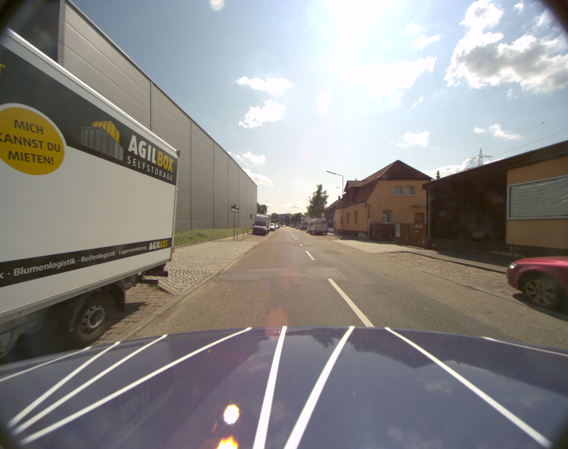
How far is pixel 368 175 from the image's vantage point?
29.0 m

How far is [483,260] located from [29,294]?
12.0m

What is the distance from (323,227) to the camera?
31.0m

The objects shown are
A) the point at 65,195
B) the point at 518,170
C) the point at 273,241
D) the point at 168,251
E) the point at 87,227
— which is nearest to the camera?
the point at 65,195

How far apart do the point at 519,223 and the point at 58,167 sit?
12459 mm

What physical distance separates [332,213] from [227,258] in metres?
47.2

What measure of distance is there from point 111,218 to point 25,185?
99cm

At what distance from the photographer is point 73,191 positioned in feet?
7.20

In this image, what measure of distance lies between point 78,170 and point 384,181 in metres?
22.7

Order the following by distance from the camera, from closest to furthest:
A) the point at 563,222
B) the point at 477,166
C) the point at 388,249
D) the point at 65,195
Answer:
the point at 65,195 < the point at 563,222 < the point at 477,166 < the point at 388,249

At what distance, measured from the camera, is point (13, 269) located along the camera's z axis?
1.75m

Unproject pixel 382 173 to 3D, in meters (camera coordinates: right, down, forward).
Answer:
(9.97, -5.42, 20.44)

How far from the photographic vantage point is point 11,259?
173 centimetres

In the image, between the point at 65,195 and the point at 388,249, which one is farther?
the point at 388,249

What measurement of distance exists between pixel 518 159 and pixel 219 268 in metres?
12.0

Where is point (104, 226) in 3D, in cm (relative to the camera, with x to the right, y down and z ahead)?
(-239, 0, 264)

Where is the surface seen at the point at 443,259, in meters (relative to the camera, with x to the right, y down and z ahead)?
(6.75, 1.41, 8.50)

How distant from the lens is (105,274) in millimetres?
2690

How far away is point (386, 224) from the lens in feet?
63.7

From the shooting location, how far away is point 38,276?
1945 mm

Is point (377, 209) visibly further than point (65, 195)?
Yes

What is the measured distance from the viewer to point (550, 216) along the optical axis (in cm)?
664

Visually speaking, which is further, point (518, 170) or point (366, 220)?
point (366, 220)
